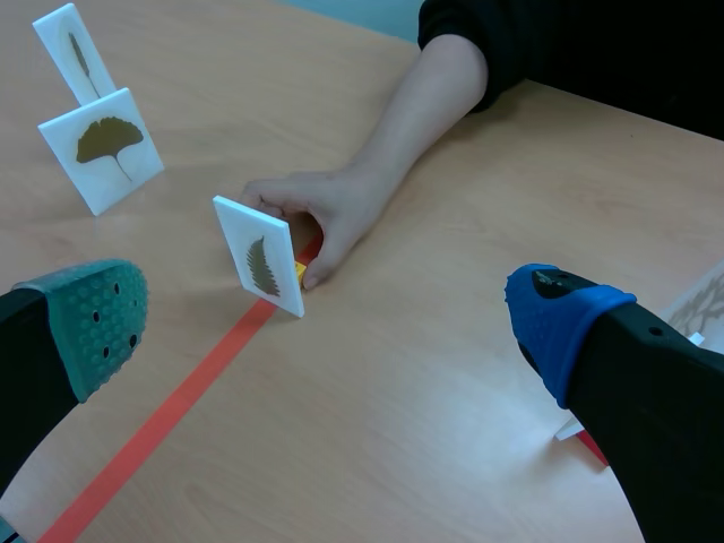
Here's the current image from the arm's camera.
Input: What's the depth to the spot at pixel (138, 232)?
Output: 17.3 inches
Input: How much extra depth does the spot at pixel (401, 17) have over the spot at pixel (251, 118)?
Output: 19.6 inches
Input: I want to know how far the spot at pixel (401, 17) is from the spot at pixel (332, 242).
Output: 34.7 inches
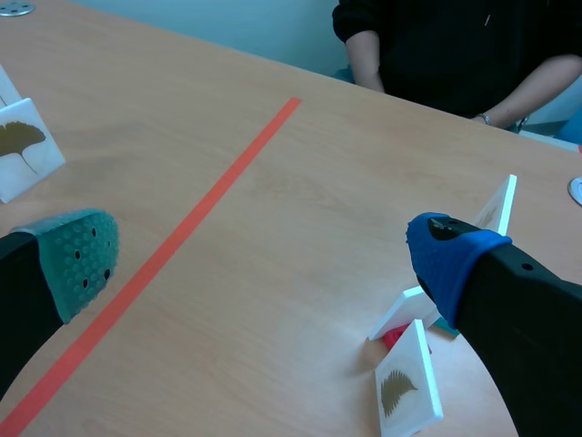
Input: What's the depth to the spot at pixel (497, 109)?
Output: 29.4 inches
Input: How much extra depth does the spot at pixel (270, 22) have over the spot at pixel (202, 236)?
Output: 24.8 inches
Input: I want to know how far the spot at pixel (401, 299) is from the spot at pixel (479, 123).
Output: 18.7 inches
